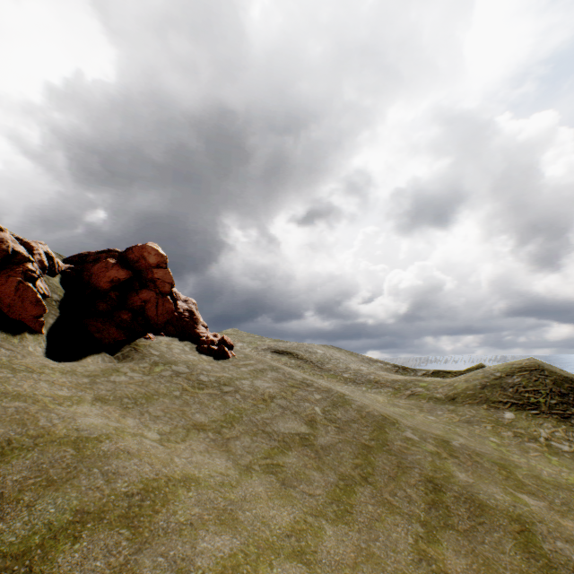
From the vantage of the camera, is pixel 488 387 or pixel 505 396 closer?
pixel 505 396

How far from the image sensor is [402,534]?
1018 cm

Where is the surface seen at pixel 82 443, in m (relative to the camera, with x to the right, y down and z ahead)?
(-6.36, 4.86, 8.91)

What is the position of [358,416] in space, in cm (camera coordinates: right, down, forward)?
(453, 823, 1822)

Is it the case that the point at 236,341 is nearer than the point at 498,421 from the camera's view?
No

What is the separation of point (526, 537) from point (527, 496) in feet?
12.8

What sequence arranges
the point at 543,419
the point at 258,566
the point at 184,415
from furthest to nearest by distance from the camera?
1. the point at 543,419
2. the point at 184,415
3. the point at 258,566

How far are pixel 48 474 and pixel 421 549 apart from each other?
38.3 feet

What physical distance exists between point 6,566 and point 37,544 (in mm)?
475

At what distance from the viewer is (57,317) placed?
1784cm

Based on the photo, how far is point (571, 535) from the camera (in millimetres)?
11281

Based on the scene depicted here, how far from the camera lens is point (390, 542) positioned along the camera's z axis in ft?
31.7

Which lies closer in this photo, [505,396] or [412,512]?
[412,512]

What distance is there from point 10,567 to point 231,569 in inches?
169

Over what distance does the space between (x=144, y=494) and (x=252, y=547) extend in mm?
3215

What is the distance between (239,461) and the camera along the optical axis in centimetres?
1186

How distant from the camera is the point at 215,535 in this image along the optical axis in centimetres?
731

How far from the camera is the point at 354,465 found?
1360cm

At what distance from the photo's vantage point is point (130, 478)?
27.0 ft

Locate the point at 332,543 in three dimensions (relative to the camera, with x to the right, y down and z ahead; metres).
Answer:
(1.39, 7.86, 8.78)

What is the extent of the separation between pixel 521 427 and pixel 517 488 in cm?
1259

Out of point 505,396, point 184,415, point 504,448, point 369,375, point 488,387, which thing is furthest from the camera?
point 369,375

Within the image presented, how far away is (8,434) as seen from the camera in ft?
27.3
